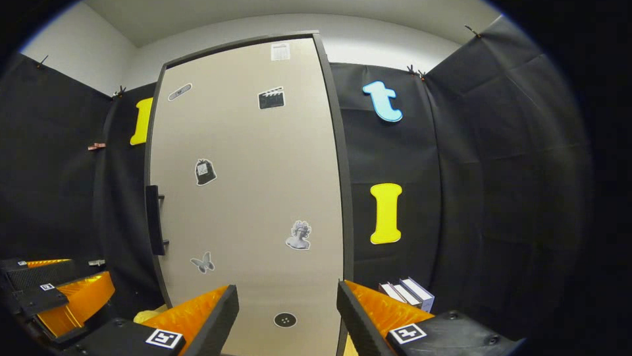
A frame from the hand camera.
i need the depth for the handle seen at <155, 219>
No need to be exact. 30 cm
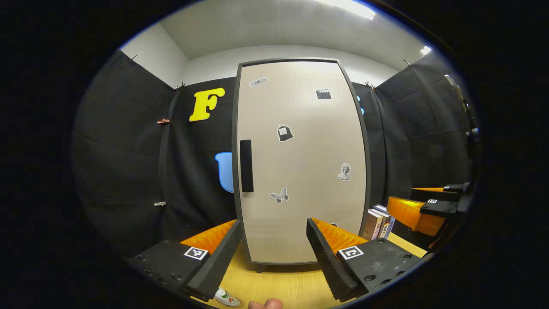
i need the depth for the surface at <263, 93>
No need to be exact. 38 cm
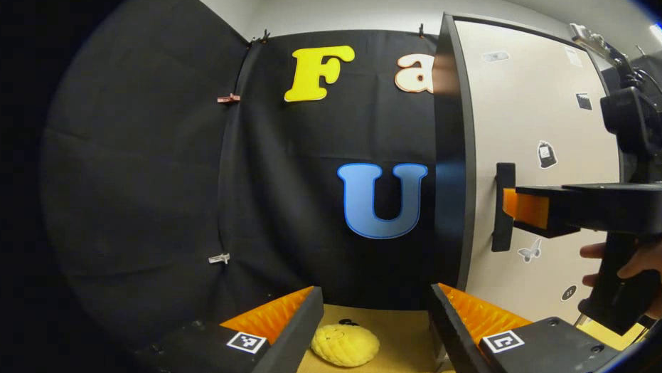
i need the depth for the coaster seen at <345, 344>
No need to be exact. 44 cm
